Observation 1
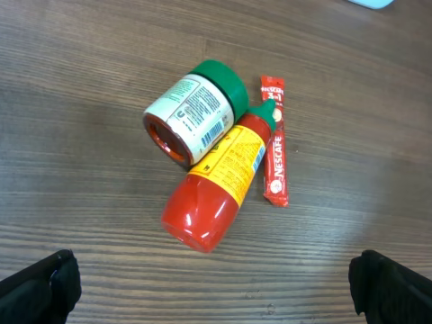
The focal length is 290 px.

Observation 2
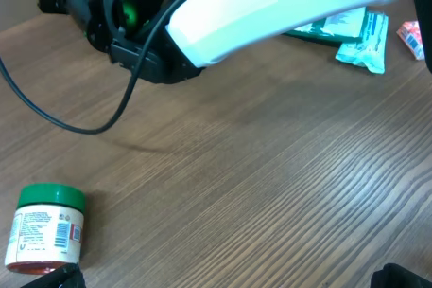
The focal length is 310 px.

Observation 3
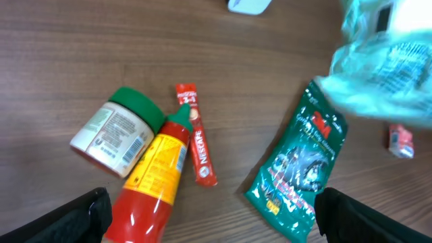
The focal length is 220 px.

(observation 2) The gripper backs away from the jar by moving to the right.
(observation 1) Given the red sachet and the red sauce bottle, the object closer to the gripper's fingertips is the red sauce bottle.
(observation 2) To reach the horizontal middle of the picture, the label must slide right.
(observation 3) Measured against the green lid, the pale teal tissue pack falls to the right in the image.
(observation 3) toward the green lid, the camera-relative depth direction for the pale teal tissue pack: farther
